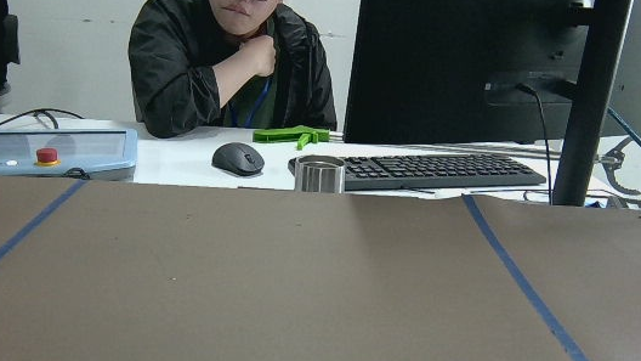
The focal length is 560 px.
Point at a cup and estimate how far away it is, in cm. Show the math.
Pixel: (317, 173)
Endpoints: (295, 173), (344, 173)
Apparent span = 344 - 295 = 49 px
True span ≈ 5.4 cm
Distance = focal length · true span / apparent span = 560 · 5.4 / 49 = 61.7 cm
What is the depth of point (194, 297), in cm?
38.6
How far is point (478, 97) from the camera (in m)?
0.680
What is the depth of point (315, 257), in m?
0.456
